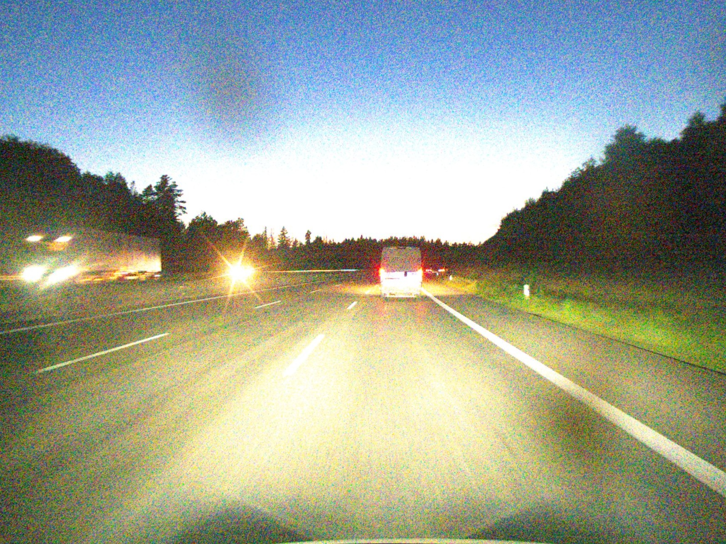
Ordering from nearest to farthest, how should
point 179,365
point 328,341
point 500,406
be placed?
point 500,406
point 179,365
point 328,341

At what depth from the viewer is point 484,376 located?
419 inches

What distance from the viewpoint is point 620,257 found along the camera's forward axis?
3374 cm

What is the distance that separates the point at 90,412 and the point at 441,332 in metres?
11.2

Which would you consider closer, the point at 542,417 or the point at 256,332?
the point at 542,417

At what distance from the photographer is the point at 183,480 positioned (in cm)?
544

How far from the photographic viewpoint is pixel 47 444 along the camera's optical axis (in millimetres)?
6413

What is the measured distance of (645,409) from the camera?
8.17 meters

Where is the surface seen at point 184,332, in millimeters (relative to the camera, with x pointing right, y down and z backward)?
(-4132, 1351, -17134)

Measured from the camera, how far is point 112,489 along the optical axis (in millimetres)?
5168

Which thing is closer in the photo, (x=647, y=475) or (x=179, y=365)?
(x=647, y=475)

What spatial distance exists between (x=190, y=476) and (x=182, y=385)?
4.26m

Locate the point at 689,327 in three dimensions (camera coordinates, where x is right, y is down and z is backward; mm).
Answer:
(6954, 1133, -15388)

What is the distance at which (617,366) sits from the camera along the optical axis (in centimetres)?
1189

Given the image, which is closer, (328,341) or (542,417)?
(542,417)

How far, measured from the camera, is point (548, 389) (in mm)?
9536

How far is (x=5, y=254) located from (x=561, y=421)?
8226 centimetres

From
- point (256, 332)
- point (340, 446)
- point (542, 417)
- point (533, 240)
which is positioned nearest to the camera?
point (340, 446)

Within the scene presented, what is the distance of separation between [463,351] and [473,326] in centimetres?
604

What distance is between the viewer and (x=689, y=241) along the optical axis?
83.1 ft

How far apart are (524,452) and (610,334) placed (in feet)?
40.3

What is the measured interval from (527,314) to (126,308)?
14202mm

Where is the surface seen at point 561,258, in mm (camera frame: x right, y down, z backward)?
(12516, -809, -45680)
